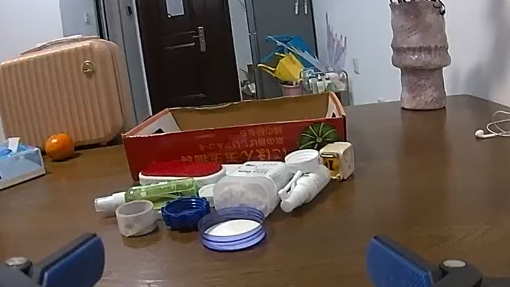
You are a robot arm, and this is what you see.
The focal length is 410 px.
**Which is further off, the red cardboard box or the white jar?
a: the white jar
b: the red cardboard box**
b

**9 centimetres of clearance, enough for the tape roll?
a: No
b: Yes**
b

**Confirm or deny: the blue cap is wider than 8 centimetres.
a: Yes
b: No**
b

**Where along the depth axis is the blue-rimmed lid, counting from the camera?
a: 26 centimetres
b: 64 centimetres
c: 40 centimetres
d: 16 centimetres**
c

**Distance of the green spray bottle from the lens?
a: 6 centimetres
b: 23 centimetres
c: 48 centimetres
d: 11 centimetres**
c

